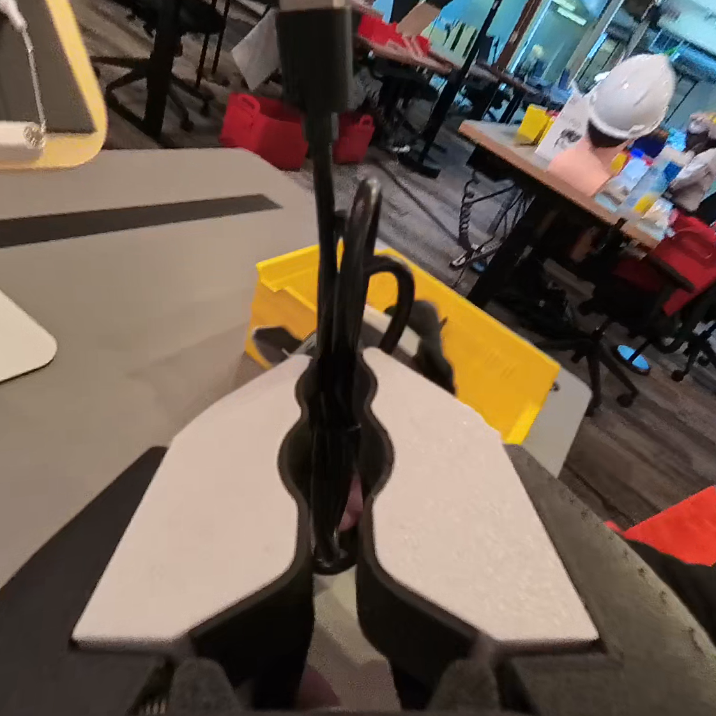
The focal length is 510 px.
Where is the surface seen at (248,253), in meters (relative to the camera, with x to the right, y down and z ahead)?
(-0.149, -0.137, 0.699)

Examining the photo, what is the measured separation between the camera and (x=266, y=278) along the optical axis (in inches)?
19.58

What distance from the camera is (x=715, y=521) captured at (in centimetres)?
134.4

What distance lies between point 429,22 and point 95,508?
4.21 meters

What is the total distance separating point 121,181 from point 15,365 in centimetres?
39.9

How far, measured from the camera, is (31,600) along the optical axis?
0.207ft

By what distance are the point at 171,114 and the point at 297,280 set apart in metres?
2.94

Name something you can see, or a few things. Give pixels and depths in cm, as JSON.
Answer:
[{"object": "yellow bin", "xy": [488, 362], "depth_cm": 61.1}]

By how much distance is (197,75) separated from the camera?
3432mm

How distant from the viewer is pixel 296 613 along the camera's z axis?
69 mm

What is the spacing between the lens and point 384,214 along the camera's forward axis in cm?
321.6

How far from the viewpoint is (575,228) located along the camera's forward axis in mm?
2915

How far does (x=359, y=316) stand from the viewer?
0.411 ft

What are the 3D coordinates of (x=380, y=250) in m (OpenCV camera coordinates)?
(0.079, -0.408, 2.042)

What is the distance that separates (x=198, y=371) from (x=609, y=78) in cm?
165.9
